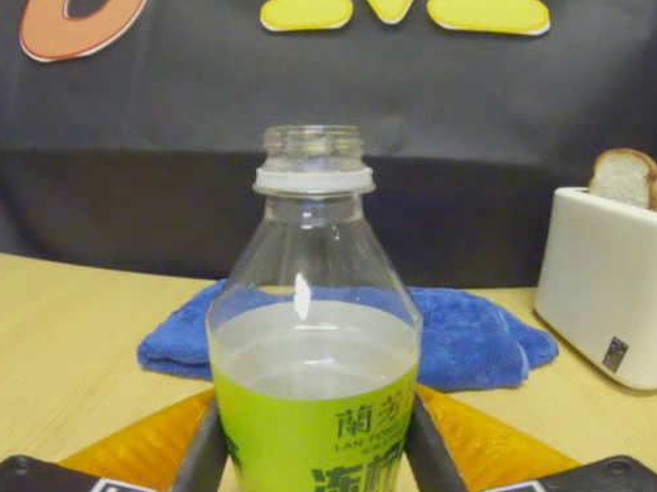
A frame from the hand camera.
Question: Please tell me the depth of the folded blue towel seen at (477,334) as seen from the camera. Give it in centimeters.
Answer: ~35.5 centimeters

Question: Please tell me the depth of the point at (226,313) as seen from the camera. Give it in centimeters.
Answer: ~11.1 centimeters

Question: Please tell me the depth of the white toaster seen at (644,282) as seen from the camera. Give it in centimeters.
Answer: ~26.4 centimeters

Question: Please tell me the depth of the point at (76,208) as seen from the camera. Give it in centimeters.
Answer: ~57.7 centimeters

